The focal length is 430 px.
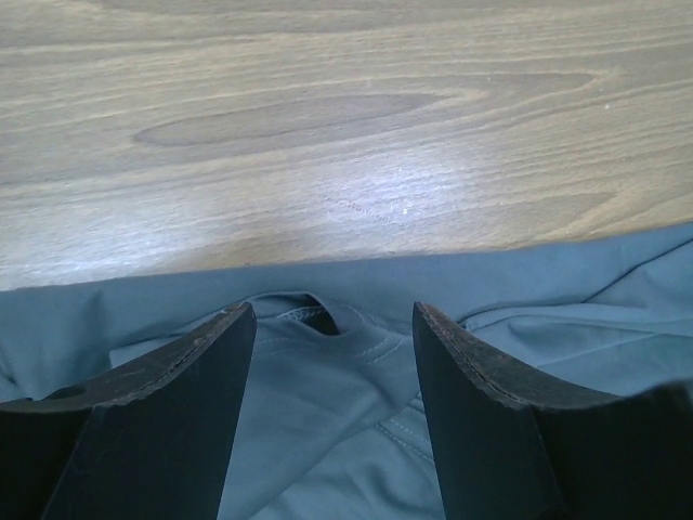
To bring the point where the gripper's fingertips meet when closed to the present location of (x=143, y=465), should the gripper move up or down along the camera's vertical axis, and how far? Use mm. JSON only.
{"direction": "down", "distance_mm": 18}

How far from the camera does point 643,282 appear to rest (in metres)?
0.26

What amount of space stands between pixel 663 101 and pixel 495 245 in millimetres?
154

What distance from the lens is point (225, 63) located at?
20.1 centimetres

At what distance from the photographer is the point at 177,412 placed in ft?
0.28

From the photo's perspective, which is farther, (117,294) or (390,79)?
(390,79)

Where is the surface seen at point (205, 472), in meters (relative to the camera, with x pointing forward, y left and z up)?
(0.103, 0.035, -0.050)

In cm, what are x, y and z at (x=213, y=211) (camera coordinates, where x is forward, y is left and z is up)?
(20.1, 6.5, 2.6)

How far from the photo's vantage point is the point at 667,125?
0.888 ft

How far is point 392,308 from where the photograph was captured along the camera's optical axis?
0.22 meters

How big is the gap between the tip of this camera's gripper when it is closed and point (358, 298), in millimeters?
70

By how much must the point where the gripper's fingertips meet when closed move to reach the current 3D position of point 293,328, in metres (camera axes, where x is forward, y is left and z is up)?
(0.054, 0.021, -0.014)

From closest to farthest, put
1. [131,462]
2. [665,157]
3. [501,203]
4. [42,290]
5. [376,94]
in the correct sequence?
[131,462], [42,290], [376,94], [501,203], [665,157]

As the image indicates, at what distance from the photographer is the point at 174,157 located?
19.6 cm

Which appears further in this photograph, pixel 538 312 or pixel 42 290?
pixel 538 312

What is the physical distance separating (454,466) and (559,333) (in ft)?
0.59

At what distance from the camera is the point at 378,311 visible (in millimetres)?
221

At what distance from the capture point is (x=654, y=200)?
269 mm

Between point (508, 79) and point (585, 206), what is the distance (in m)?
0.09

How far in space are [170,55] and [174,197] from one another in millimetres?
66

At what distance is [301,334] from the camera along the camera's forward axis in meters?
0.20

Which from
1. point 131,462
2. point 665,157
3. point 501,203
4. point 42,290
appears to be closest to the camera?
point 131,462

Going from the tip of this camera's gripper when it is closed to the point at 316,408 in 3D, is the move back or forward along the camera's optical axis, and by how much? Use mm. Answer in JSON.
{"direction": "forward", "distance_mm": 54}

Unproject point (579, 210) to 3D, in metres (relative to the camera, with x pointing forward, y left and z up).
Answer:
(0.255, -0.140, 0.034)

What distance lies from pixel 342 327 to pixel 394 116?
0.11 meters

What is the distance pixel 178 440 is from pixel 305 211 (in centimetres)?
14.2
